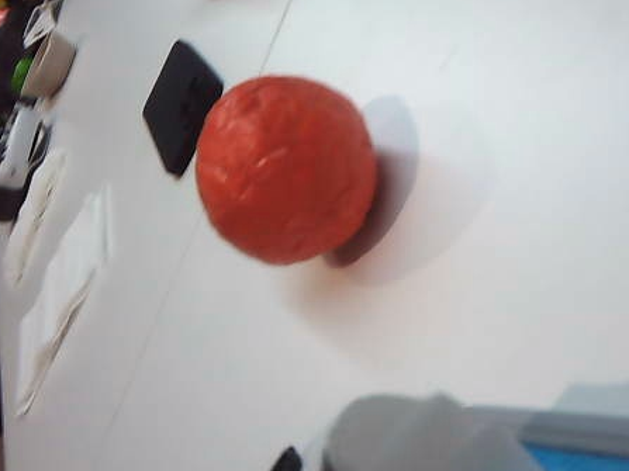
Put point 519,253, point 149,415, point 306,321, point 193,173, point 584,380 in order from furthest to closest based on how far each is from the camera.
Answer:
point 193,173 > point 149,415 > point 306,321 > point 519,253 > point 584,380

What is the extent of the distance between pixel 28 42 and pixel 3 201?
865 millimetres

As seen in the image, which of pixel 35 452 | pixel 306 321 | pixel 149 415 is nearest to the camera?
pixel 306 321

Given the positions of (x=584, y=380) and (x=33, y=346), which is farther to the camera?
(x=33, y=346)

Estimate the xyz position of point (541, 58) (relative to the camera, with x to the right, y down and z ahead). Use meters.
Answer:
(0.078, -0.061, 0.213)

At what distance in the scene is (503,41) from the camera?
0.762 feet

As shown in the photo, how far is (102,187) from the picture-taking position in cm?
68.4

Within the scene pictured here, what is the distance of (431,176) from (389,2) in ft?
0.382

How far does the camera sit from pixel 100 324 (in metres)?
0.533

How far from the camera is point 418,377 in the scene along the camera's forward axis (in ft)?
0.711

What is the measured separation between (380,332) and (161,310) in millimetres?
229

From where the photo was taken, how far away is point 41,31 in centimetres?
175.1

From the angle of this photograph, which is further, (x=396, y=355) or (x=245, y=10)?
(x=245, y=10)

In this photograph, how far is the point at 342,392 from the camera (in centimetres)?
24.8

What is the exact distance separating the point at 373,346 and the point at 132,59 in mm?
627

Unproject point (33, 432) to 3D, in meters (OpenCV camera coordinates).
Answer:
(-0.243, 0.171, 0.590)

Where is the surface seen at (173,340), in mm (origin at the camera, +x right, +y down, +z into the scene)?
(-85, 64, 400)

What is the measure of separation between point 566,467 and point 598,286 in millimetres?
48

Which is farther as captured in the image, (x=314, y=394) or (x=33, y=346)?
(x=33, y=346)

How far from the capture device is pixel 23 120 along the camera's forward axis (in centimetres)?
110.4

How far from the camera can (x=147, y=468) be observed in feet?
1.219

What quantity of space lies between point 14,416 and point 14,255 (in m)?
0.355

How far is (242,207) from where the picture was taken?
235 mm
